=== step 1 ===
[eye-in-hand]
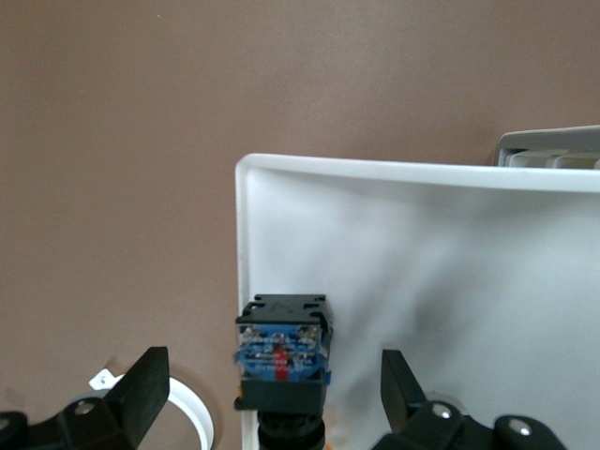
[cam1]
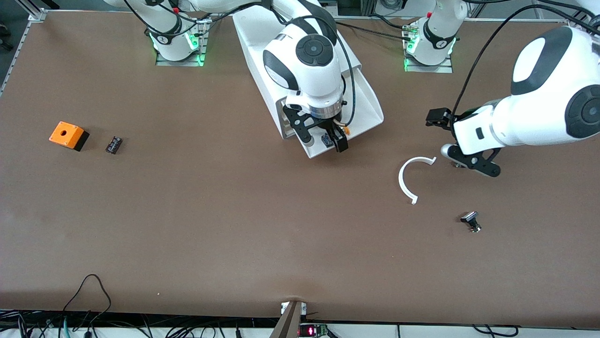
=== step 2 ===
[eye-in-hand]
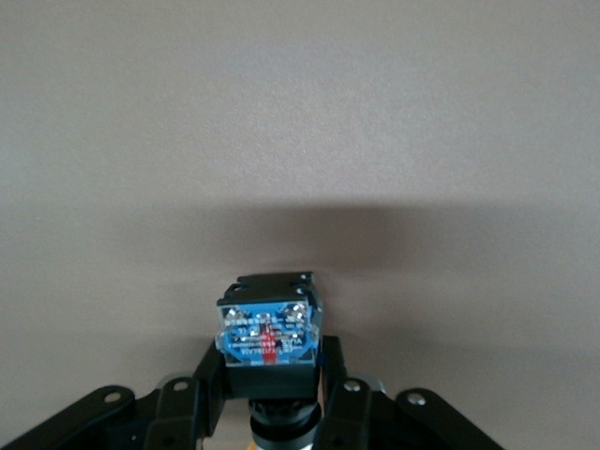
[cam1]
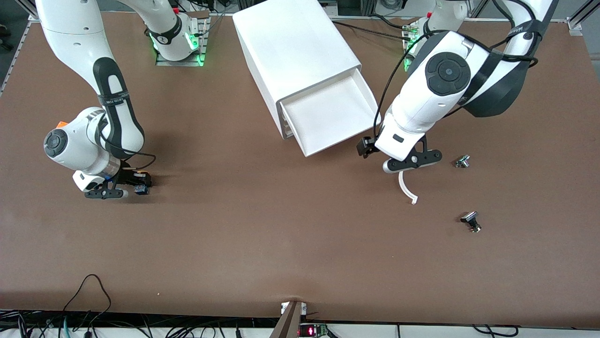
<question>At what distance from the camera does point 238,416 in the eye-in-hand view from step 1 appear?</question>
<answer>Around 440 millimetres.</answer>
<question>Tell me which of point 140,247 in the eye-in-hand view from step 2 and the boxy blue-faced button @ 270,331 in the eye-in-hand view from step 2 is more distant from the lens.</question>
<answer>Point 140,247 in the eye-in-hand view from step 2.</answer>
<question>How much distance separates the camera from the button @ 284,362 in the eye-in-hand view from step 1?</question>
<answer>The button @ 284,362 in the eye-in-hand view from step 1 sits about 144 millimetres away.</answer>
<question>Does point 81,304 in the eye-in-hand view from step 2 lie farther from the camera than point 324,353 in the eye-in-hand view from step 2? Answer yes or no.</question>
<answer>yes</answer>
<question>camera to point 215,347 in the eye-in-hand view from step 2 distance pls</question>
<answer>I'd say 148 millimetres.</answer>
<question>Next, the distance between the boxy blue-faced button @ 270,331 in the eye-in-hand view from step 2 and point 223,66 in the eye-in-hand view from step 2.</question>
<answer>About 110 millimetres, straight-line.</answer>
